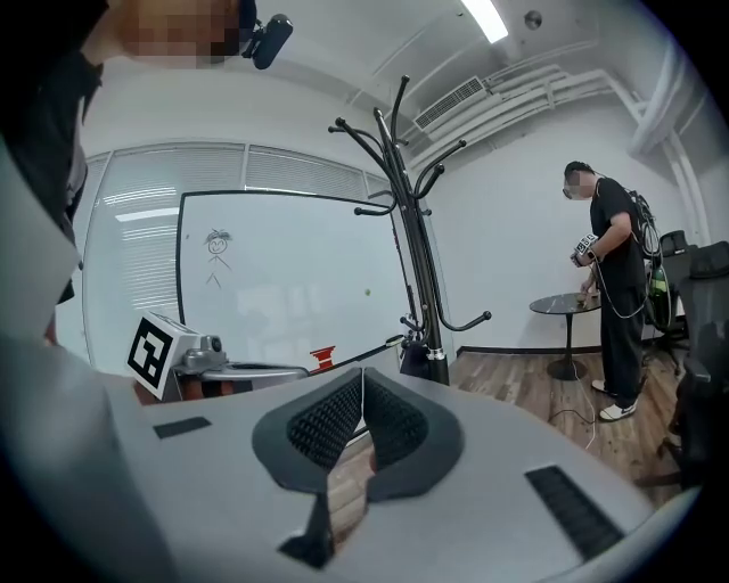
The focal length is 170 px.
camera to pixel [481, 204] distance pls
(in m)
roughly 1.83m
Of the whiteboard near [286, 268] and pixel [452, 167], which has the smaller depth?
the whiteboard near [286, 268]
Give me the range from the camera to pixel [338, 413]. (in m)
roughly 0.08m
